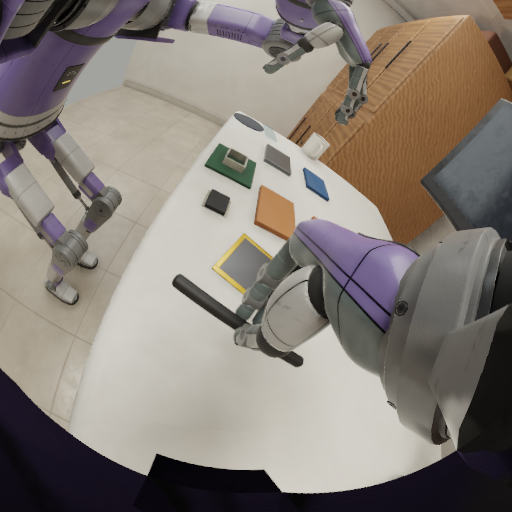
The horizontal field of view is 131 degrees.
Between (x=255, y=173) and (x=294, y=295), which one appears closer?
(x=294, y=295)

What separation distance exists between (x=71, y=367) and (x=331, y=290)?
1.004 meters

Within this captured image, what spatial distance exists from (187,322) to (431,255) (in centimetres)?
24.0

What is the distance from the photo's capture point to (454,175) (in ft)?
1.295

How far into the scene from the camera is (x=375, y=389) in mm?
327

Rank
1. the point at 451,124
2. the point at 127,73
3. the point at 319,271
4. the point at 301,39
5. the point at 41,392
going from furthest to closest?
the point at 127,73 → the point at 451,124 → the point at 41,392 → the point at 301,39 → the point at 319,271

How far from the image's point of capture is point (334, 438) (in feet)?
0.764

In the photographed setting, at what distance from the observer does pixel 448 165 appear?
417 mm

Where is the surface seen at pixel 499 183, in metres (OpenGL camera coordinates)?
(0.544, 0.162, -0.266)

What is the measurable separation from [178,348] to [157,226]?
0.168m

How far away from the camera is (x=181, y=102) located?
7.298 ft

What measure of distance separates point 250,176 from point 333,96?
1929 mm

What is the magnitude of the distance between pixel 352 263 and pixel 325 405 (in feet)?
0.960

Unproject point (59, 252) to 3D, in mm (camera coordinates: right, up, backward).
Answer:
(-501, 9, -417)

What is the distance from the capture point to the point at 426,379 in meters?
0.031

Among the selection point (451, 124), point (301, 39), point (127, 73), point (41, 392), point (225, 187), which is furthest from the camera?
point (127, 73)

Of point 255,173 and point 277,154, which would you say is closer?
point 255,173

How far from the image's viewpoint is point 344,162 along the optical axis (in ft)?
3.997

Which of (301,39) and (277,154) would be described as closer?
(301,39)

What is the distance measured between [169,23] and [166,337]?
0.615 meters

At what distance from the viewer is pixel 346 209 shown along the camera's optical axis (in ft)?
2.412

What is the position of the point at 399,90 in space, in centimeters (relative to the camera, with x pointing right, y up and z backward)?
(78.8, 90.9, -81.3)

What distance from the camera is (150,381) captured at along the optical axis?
180mm
